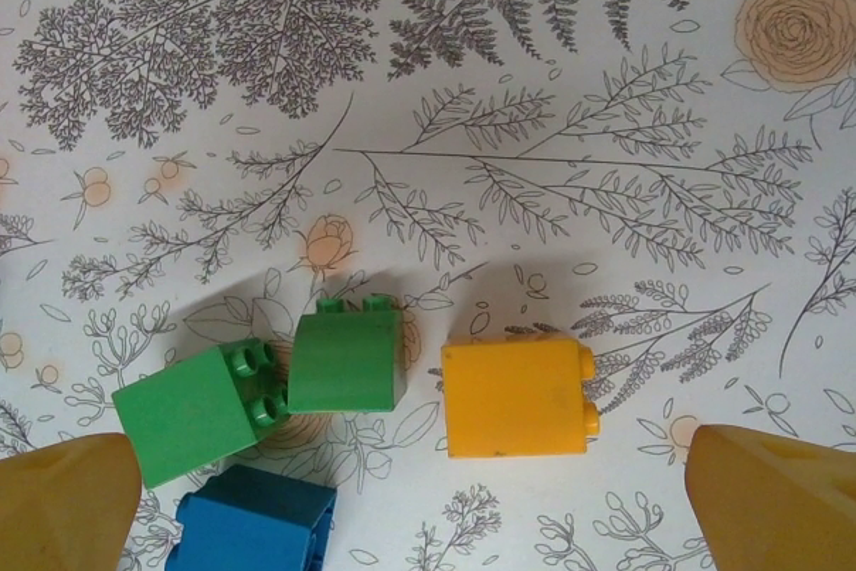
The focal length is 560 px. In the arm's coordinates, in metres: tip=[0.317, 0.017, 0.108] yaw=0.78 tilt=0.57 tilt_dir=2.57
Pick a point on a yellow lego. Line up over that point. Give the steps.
Yellow lego: at (513, 396)
Spot straight below the gripper: (442, 400)
Gap right in the picture: about 0.020 m
Gap up in the picture: about 0.002 m
Picture right, in the arm's axes = (cos(yaw), sin(yaw)) = (cos(0.78), sin(0.78)) = (0.711, 0.703)
Picture up, in the arm's axes = (-sin(yaw), cos(yaw)) = (-0.703, 0.711)
Move = gap right * picture right + gap up * picture up = 0.020 * (0.711, 0.703) + 0.002 * (-0.703, 0.711) = (0.013, 0.015) m
New position = tip + move = (0.317, 0.017) + (0.013, 0.015) = (0.330, 0.032) m
Length of the move = sqrt(0.013^2 + 0.015^2) = 0.01985 m
Already lined up (within 0.02 m)? 0.01985 < 0.02, so yes
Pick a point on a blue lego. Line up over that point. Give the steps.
Blue lego: at (255, 524)
Spot straight below the gripper: (442, 400)
Gap right in the picture: about -0.055 m
Gap up in the picture: about -0.036 m
Picture right, in the arm's axes = (cos(yaw), sin(yaw)) = (cos(0.78), sin(0.78)) = (0.711, 0.703)
Picture up, in the arm's axes = (-sin(yaw), cos(yaw)) = (-0.703, 0.711)
Move = gap right * picture right + gap up * picture up = -0.055 * (0.711, 0.703) + (-0.036) * (-0.703, 0.711) = (-0.014, -0.064) m
New position = tip + move = (0.317, 0.017) + (-0.014, -0.064) = (0.303, -0.047) m
Length of the move = sqrt((-0.014)^2 + (-0.064)^2) = 0.066 m
Already lined up (within 0.02 m)? 0.066 >= 0.02, so no
